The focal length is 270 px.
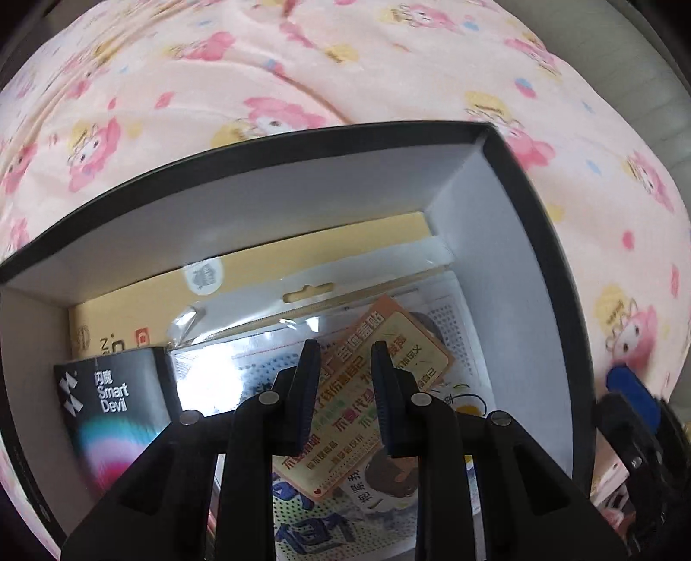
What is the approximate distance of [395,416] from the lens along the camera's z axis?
0.072 meters

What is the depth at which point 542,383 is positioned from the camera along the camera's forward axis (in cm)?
11.5

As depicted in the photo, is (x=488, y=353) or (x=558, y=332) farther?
(x=488, y=353)

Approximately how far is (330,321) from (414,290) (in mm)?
53

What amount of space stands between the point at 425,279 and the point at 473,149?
84 mm

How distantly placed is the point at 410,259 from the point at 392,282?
0.020 meters

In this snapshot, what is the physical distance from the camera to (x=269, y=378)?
132 millimetres

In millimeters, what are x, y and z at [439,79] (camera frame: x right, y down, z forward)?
(101, -214, 203)

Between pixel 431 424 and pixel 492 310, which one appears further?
pixel 492 310

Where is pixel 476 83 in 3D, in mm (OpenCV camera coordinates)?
(144, -217, 199)

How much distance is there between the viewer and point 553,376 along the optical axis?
0.352 ft

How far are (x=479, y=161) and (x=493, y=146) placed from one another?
14 millimetres

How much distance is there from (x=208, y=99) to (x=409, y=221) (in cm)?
21.7

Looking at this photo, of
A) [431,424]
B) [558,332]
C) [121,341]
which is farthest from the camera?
[121,341]

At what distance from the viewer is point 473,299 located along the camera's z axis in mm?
158

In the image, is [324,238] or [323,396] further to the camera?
[324,238]

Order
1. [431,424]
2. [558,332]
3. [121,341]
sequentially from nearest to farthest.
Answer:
[431,424] < [558,332] < [121,341]

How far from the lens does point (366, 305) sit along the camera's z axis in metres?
0.147

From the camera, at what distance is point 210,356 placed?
0.132 m

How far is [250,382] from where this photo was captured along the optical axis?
13.1cm

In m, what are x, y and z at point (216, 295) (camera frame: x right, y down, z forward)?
(-0.072, 0.007, 0.140)

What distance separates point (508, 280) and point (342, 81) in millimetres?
223

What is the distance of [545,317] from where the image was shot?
0.363ft
